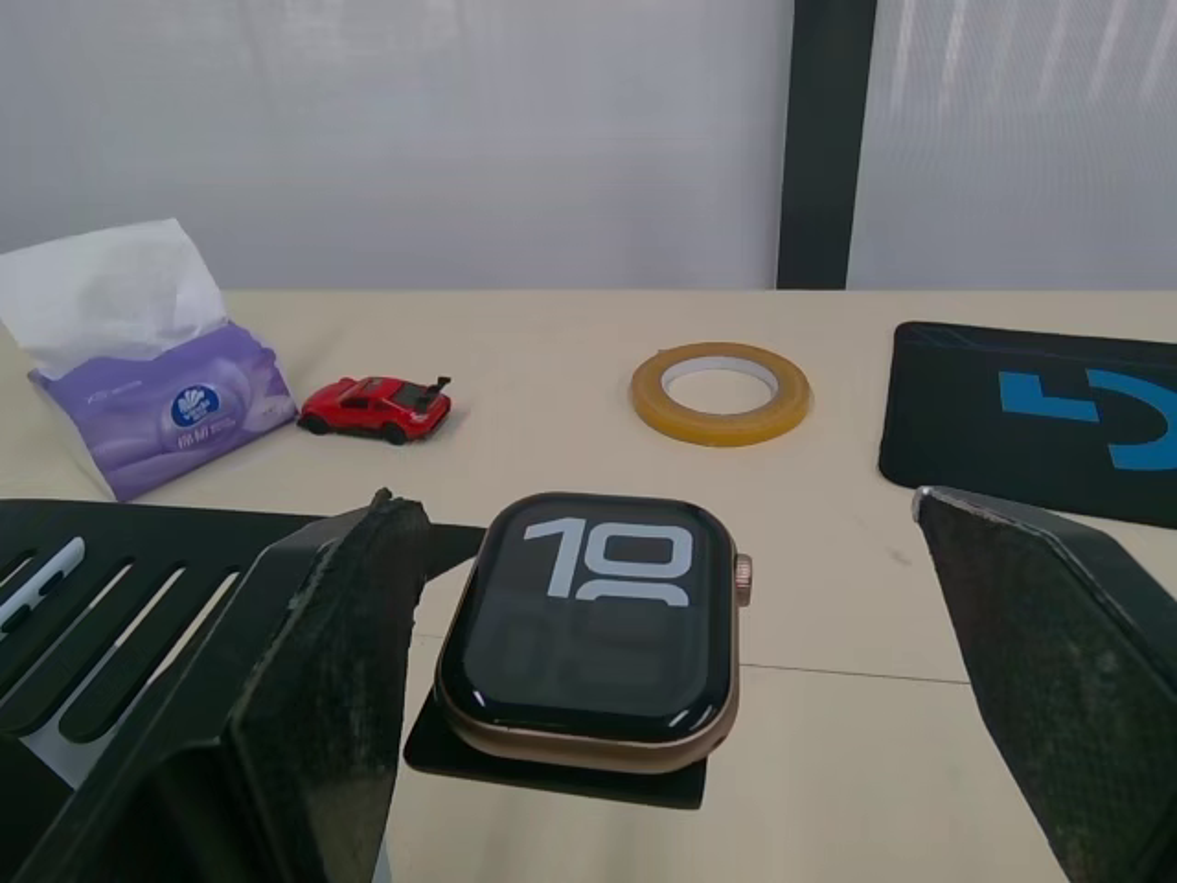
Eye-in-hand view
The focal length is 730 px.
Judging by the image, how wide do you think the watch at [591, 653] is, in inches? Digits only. 1.4
